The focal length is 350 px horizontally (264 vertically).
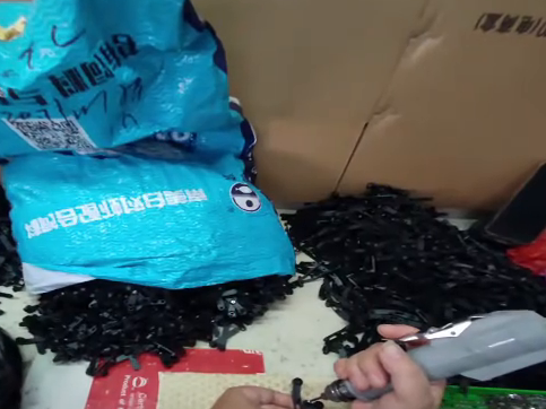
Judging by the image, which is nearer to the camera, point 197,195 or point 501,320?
point 501,320

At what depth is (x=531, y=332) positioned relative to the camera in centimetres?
22.3

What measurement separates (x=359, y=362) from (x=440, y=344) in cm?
6.7

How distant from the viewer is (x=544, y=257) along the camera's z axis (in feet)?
2.12

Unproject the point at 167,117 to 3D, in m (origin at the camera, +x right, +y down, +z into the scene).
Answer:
(-0.114, -0.120, 0.404)

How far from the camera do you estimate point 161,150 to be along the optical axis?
1.643 feet

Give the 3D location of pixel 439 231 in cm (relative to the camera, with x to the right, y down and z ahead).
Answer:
(25.1, 6.0, 58.6)

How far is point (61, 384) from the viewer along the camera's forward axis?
32.6 centimetres

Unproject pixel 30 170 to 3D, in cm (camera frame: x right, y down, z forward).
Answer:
(-29.5, -5.7, 41.9)

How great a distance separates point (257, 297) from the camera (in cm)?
45.1

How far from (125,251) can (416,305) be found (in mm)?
392

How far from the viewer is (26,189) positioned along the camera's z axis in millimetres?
407

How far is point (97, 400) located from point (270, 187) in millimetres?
513

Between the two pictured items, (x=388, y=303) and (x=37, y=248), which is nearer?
(x=37, y=248)

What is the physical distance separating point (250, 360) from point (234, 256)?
0.18 metres

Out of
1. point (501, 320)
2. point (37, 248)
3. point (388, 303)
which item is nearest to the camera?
point (501, 320)

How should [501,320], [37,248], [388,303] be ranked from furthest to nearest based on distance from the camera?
[388,303]
[37,248]
[501,320]

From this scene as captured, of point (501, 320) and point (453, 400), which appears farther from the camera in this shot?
point (453, 400)

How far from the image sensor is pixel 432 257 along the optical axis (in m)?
0.53

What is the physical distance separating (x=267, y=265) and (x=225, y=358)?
0.17 metres

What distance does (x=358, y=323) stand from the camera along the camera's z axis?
0.47m

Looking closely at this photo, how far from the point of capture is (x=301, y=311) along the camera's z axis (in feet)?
1.65

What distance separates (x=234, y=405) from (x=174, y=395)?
91 millimetres
